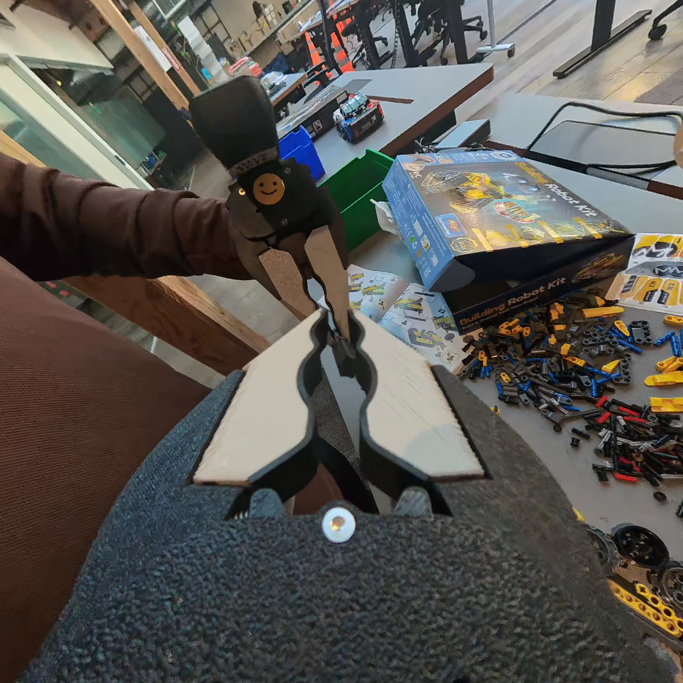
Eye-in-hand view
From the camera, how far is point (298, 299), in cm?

23.5 cm from the camera.

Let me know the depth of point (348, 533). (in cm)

Its depth is about 5.2 cm.

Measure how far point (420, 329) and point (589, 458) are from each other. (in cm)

Somewhere around 26.9 cm.

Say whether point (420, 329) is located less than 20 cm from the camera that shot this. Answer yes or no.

no

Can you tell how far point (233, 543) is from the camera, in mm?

About 49 mm.

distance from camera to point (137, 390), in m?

Point (137, 390) sits about 0.236 m away.

